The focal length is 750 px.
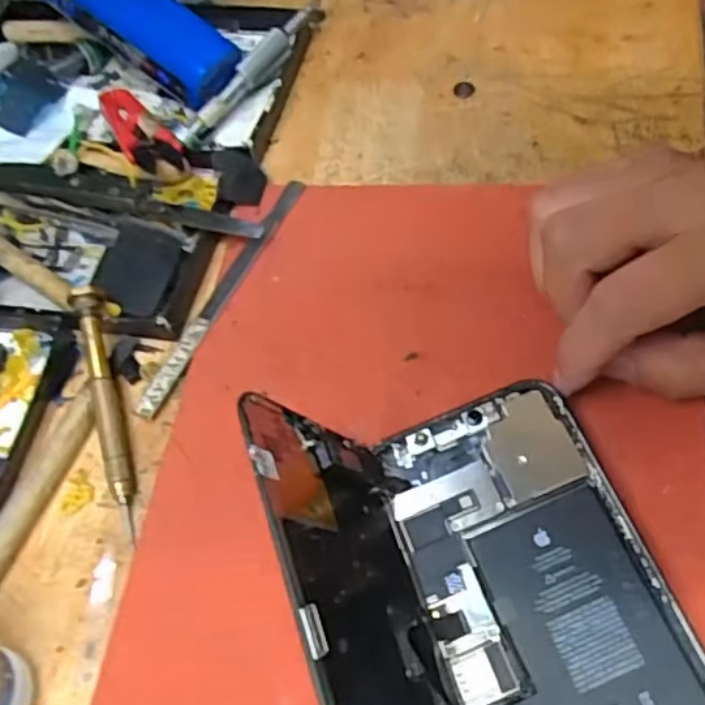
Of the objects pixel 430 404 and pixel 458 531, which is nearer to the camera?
pixel 458 531

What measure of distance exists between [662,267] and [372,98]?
20.4 centimetres

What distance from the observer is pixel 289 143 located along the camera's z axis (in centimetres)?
37.9

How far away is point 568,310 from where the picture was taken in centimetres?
25.9

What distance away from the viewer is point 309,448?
0.233 m

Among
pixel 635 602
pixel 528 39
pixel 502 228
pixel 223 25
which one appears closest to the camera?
pixel 635 602

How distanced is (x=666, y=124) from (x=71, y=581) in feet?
1.046

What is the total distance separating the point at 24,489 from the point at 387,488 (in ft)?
0.455

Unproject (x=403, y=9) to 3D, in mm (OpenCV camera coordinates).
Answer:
(30, -188, 419)

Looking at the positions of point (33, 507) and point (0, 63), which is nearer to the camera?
point (33, 507)

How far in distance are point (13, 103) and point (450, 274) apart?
0.238 meters

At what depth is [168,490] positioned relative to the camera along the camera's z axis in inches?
11.38

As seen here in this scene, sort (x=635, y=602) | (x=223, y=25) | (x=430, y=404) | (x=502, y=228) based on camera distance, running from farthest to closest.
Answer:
(x=223, y=25), (x=502, y=228), (x=430, y=404), (x=635, y=602)

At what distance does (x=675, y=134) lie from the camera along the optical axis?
33.6cm

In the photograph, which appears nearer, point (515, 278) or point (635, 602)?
point (635, 602)

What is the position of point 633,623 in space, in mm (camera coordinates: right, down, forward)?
(88, 85, 220)

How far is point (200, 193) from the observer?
362 millimetres

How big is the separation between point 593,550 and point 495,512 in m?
0.035

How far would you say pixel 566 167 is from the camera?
33.9cm

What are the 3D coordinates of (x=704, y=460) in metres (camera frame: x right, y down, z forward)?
(0.126, 0.039, 0.252)

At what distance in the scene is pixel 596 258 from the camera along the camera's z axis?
244mm

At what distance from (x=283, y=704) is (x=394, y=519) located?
6.9cm

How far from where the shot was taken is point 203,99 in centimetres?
38.2
